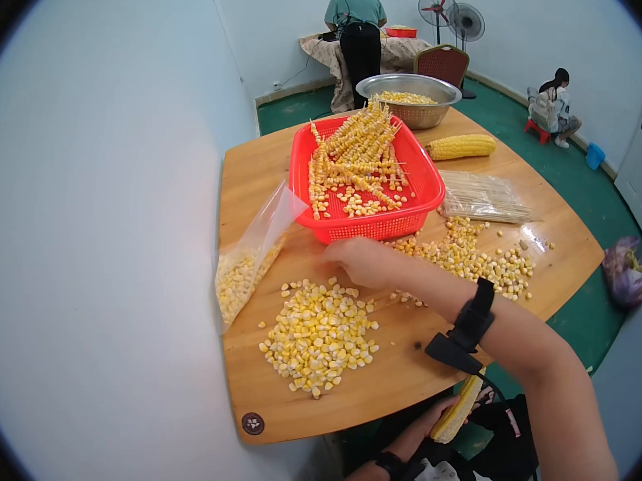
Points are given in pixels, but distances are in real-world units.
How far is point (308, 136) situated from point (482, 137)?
421 millimetres

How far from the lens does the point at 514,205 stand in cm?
36.6

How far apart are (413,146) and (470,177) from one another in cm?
14.0

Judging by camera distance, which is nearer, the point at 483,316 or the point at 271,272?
the point at 483,316

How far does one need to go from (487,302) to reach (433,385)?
0.438ft

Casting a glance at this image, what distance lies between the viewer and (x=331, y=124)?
1.726ft

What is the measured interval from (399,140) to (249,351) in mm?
489

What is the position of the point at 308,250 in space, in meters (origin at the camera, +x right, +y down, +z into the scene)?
(-0.022, 0.018, 0.440)

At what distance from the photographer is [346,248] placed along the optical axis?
1.012 feet

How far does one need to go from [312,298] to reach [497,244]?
13.07 inches

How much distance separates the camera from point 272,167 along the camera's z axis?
617 mm

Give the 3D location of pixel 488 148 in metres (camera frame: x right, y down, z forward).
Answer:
(0.407, -0.227, 0.472)

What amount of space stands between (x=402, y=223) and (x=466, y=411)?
413 mm

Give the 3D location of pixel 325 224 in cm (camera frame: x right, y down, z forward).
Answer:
(0.6, -2.2, 35.2)

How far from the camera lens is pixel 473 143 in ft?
1.53

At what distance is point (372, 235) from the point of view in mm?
387

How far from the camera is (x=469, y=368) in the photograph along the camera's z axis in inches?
8.46

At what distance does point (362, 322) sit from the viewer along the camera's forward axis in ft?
1.04

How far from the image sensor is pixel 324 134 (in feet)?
1.74
